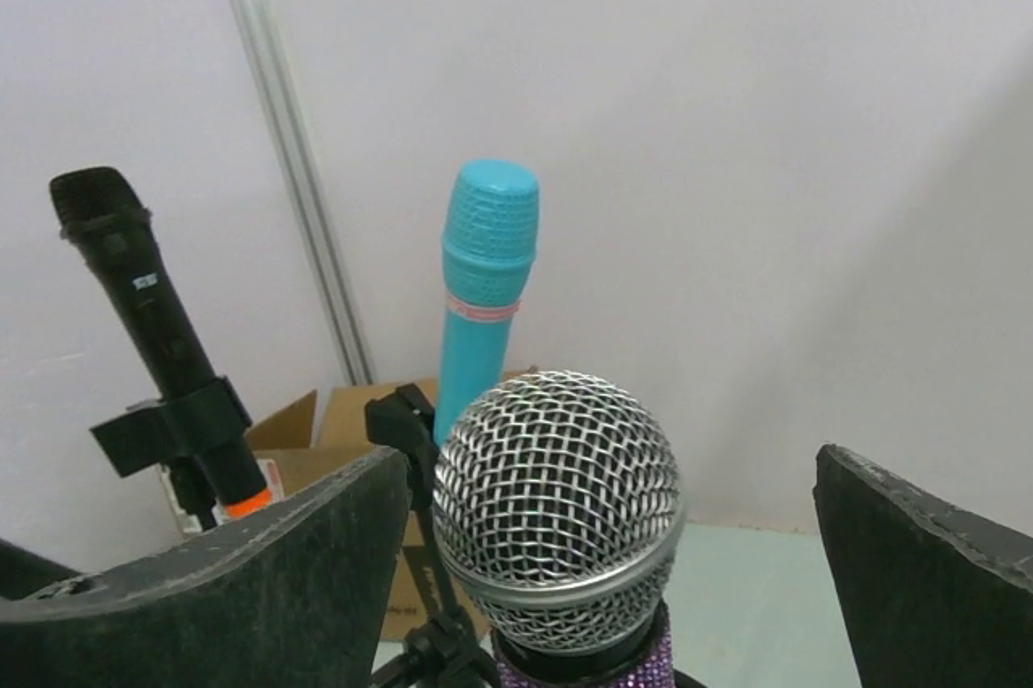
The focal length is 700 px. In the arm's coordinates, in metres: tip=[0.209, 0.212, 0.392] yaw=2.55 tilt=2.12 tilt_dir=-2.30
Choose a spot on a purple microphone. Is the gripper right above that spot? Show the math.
Purple microphone: pixel (560, 493)
Spot straight below the gripper: (610, 462)
Offset right in the image ≈ -0.008 m
Offset up in the image ≈ -0.024 m
Image right, in the arm's axes = (cos(yaw), sin(yaw)) = (cos(2.55), sin(2.55)) = (-0.830, 0.558)
Image up, in the arm's axes = (-sin(yaw), cos(yaw)) = (-0.558, -0.830)
Move = offset right · image right + offset up · image up = -0.008 · (-0.830, 0.558) + (-0.024) · (-0.558, -0.830) = (0.020, 0.015) m
New position = tip + move = (0.209, 0.212) + (0.020, 0.015) = (0.229, 0.227) m
Length of the move = √(0.020² + 0.015²) = 0.025 m
Lined up (within 0.02 m)? 0.025 ≥ 0.02, so no
